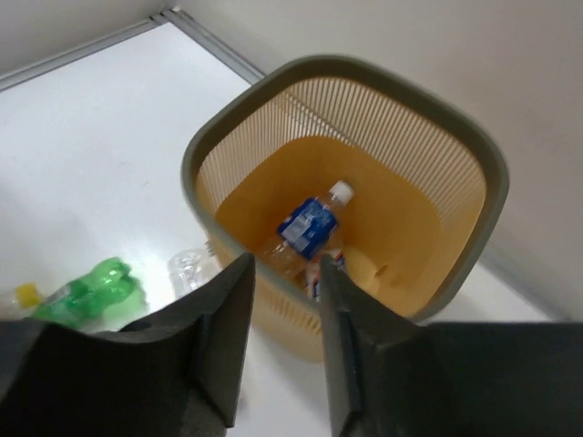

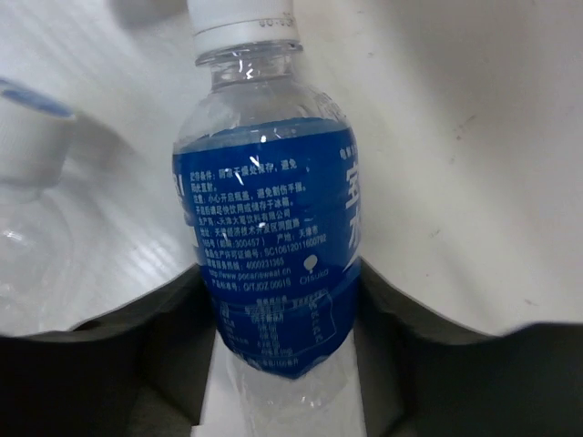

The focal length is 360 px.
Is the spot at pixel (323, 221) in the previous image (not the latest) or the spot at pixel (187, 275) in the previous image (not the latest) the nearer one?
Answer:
The spot at pixel (323, 221) in the previous image (not the latest).
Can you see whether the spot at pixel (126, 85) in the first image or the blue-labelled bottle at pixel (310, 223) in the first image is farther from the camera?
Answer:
The spot at pixel (126, 85) in the first image, by depth.
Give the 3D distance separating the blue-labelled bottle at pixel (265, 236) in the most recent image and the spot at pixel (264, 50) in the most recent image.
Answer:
About 5.3cm apart.
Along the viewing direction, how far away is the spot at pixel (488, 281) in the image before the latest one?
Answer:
I'd estimate 60.2cm.
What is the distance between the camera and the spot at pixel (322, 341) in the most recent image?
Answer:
The spot at pixel (322, 341) in the most recent image sits about 10.4cm away.
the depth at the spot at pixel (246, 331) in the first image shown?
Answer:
It's roughly 12.8cm from the lens.
